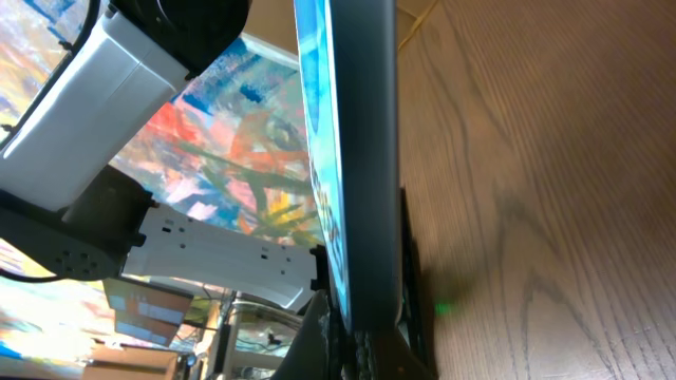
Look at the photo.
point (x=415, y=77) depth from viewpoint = 675 millimeters.
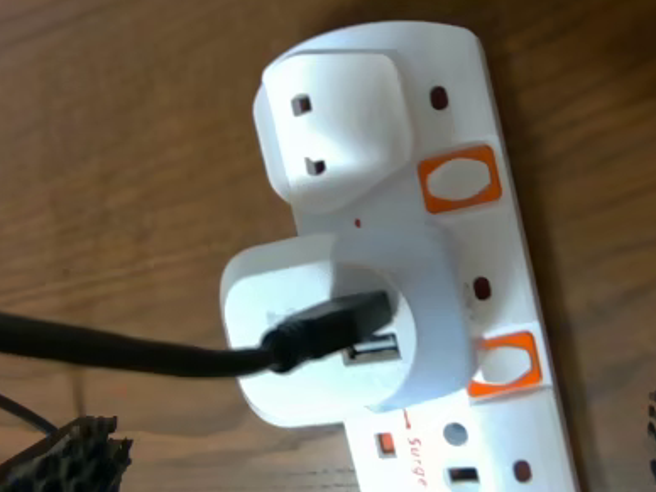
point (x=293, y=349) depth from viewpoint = 97 millimeters.
